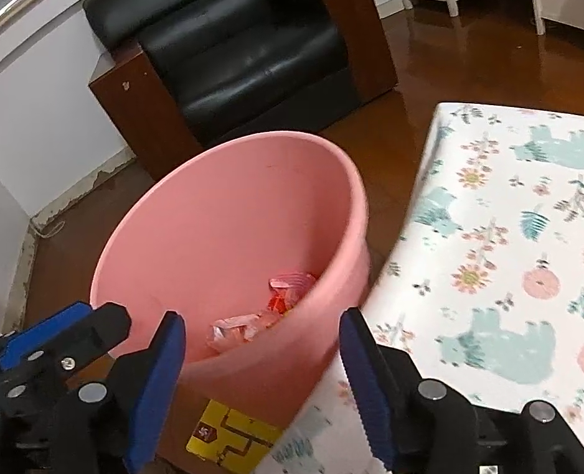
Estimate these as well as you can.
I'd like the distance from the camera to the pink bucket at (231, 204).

about 36.7 cm

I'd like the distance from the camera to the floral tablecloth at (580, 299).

about 16.9 cm

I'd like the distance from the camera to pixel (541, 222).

about 20.8 cm

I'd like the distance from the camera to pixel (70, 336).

about 13.1 cm

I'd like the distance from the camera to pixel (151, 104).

about 95.6 cm

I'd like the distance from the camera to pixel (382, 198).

about 96.3 cm

